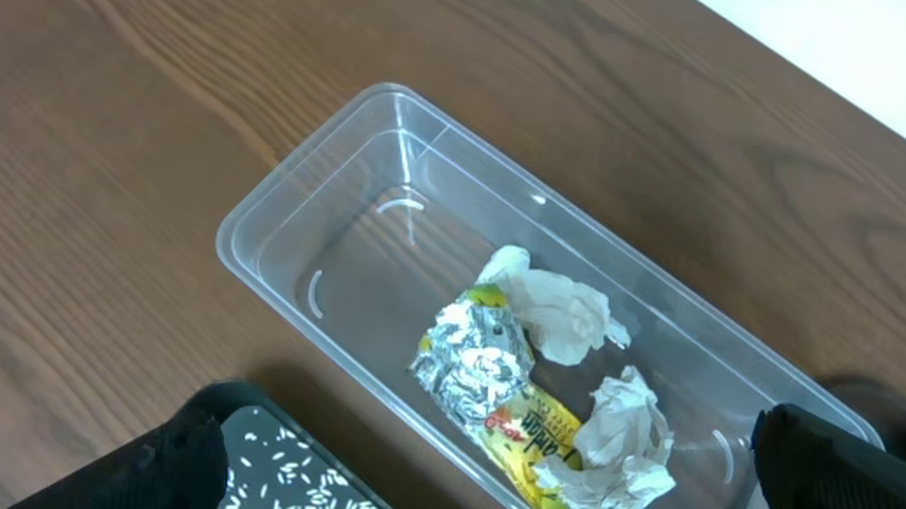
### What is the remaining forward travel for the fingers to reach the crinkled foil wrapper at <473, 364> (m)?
0.181

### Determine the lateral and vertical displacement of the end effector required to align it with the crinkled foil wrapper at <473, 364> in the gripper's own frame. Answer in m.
left 0.007, down 0.130

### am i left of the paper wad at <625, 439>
yep

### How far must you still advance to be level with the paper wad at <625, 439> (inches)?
6.5

